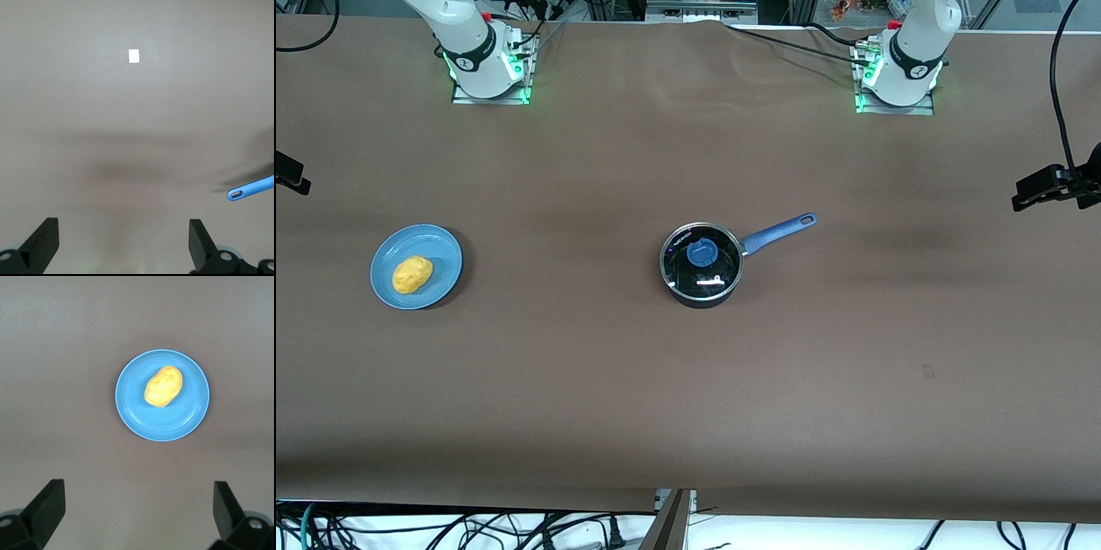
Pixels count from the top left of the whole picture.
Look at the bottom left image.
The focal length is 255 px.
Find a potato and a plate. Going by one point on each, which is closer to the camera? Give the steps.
Potato: at (163, 385), depth: about 51.0 cm
Plate: at (134, 416), depth: about 56.7 cm
Compare the depths: 51.0 < 56.7
Closer to the camera: potato
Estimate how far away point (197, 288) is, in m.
0.524
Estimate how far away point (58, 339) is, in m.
0.544
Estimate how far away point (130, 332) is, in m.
0.540
